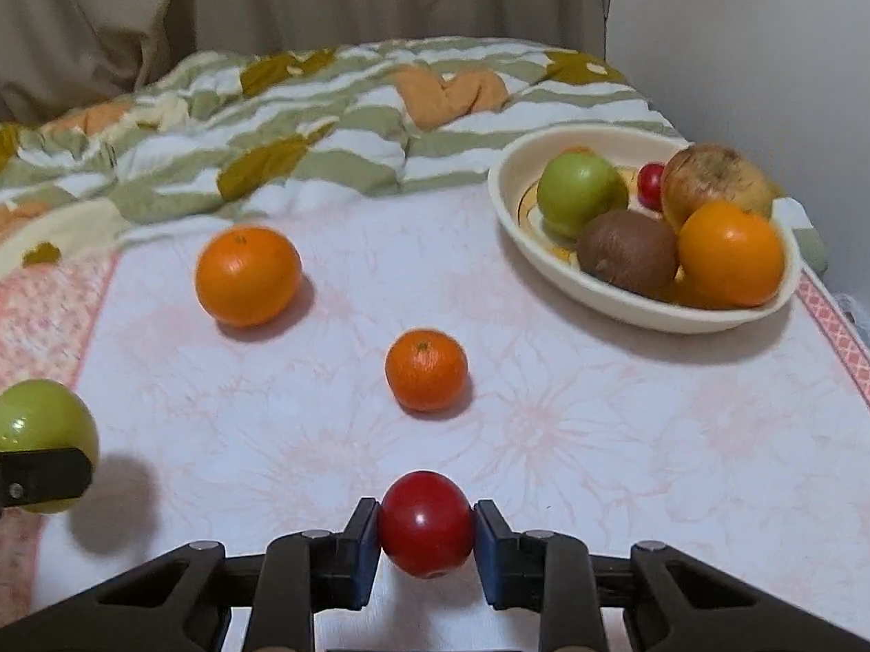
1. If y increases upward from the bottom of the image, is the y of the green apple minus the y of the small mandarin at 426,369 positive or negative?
Positive
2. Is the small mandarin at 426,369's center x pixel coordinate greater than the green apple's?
No
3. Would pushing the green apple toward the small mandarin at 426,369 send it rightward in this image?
No
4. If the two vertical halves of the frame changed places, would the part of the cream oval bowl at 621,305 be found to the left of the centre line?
Yes
